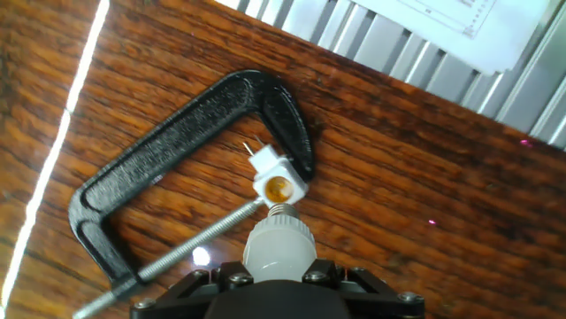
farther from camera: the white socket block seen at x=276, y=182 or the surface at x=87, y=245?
The surface at x=87, y=245 sits farther back.

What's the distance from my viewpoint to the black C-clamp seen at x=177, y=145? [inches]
It's roughly 16.9 inches from the lens.

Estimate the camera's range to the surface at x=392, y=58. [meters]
I'd say 0.406 meters.

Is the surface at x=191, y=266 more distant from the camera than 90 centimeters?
no

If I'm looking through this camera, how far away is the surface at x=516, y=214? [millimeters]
I'd estimate 428 millimeters.

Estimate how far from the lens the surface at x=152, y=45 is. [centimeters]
Roughly 42.1 centimeters.

